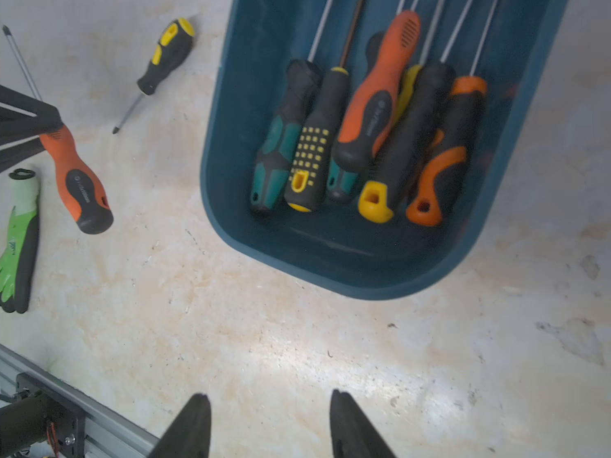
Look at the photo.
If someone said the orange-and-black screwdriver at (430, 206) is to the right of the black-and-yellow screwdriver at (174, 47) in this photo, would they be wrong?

no

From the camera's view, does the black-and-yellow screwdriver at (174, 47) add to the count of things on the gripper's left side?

yes

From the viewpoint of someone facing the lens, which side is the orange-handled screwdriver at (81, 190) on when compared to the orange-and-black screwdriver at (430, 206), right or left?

right

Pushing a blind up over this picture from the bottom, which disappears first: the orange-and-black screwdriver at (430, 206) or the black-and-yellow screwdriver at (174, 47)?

the orange-and-black screwdriver

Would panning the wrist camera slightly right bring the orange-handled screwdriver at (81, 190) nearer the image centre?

no

